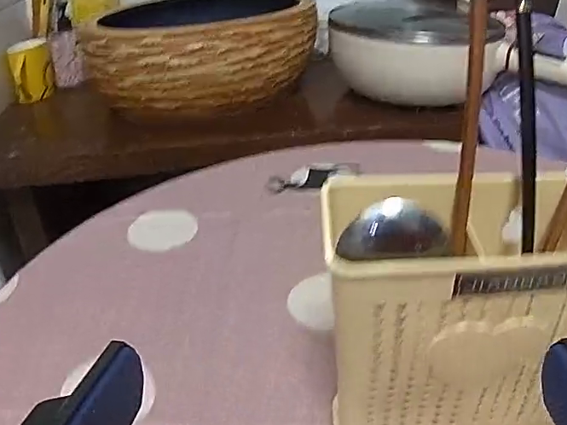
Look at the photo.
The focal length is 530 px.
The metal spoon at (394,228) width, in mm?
Probably around 24 millimetres.
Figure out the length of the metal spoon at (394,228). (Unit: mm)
Looks like 39 millimetres.
